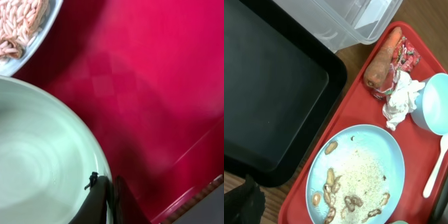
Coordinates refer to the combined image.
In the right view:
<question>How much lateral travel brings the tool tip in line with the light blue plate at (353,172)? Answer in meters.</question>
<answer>left by 0.023 m</answer>
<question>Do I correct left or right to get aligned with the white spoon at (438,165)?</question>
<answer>right</answer>
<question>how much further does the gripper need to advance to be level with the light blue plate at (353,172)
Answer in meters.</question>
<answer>about 0.206 m</answer>
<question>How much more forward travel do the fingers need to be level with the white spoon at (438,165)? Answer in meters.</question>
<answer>about 0.308 m</answer>
